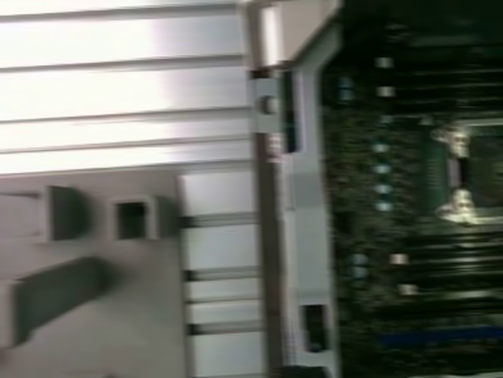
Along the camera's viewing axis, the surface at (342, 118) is 35.9 centimetres out.
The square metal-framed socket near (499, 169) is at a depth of 35.3 centimetres.
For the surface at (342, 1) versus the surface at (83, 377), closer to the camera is the surface at (342, 1).
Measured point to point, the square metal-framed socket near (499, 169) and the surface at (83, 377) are 33.5 centimetres apart.
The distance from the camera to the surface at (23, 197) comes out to 37.7 centimetres.
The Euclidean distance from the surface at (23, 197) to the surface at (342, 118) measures 23.9 centimetres.
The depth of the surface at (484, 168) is 35.3 centimetres.
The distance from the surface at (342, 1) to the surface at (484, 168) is 19.8 centimetres.
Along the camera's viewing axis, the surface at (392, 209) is 35.6 centimetres out.
